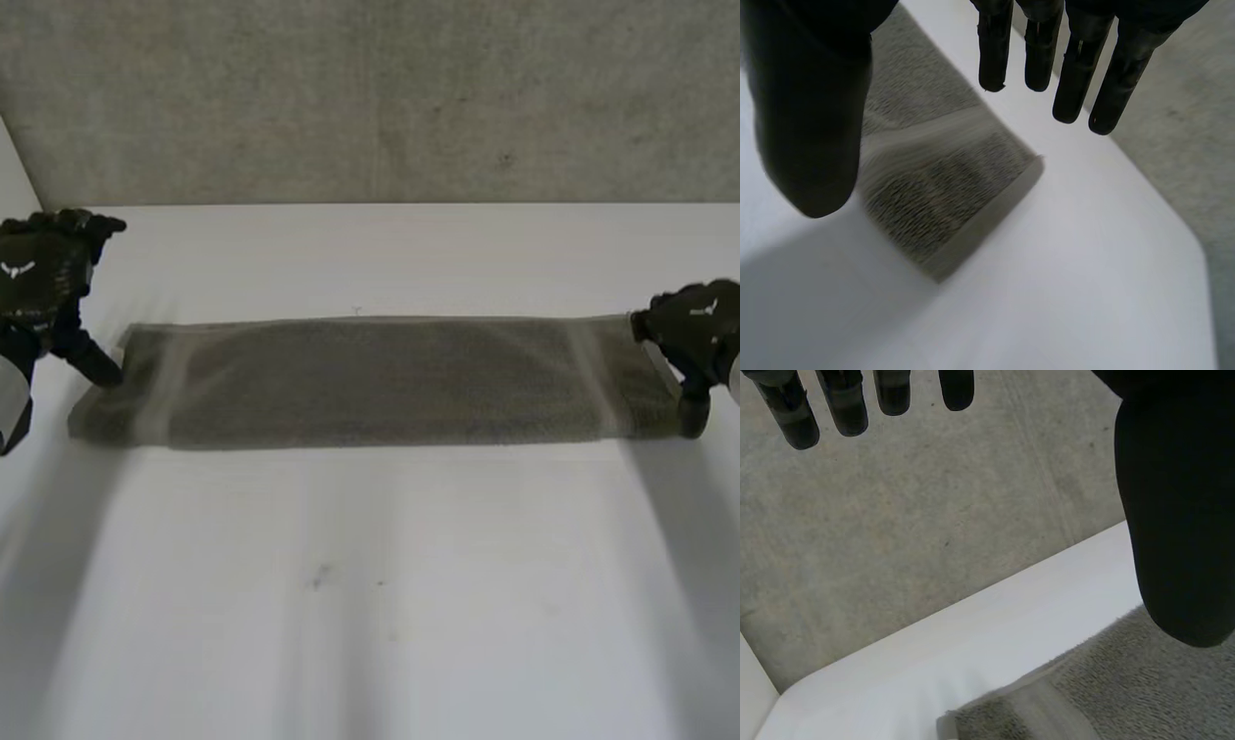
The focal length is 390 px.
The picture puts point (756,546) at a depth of 22.9 in.
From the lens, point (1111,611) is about 17.6 in away.
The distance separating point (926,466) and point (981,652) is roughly 12.6 in.
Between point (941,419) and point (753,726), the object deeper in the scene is point (941,419).
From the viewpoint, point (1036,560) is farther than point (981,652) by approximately 8.6 in.
